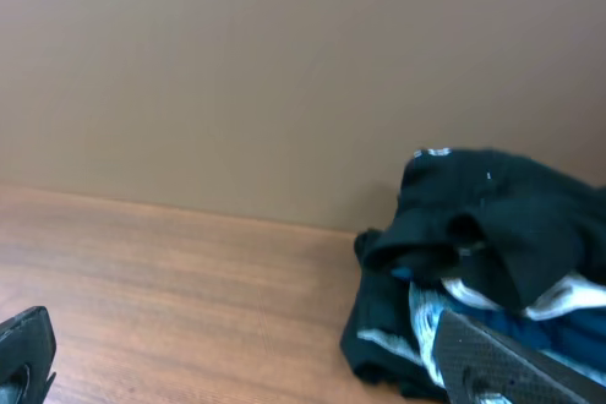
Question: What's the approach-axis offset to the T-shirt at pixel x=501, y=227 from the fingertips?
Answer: 19 cm.

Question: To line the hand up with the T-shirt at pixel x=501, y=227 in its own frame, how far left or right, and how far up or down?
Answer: Right: 19 cm, down: 8 cm.

